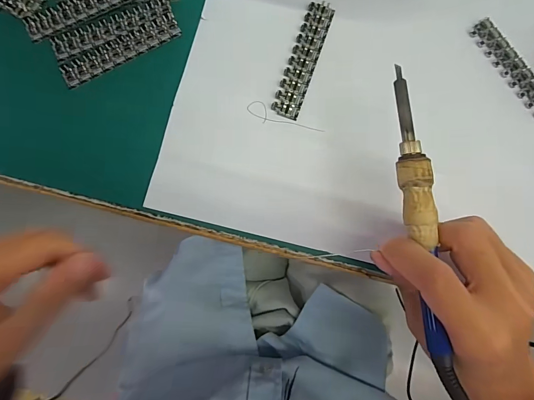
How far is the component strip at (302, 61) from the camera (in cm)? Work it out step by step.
Opposite edges: (325, 2), (282, 116)
Physical size ≈ 10.6 cm
Size in pixels = √((325 - 282)² + (116 - 2)²) = 122 px
Focal length ≈ 320 px
Depth = focal length · physical size / size in pixels = 320 · 10.6 / 122 = 27.8 cm
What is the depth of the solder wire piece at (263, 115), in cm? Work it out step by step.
Opposite edges: (253, 101), (322, 132)
Physical size ≈ 6.4 cm
Size in pixels = √((322 - 253)² + (132 - 101)²) = 76 px
Depth = focal length · physical size / size in pixels = 320 · 6.4 / 76 = 26.9 cm
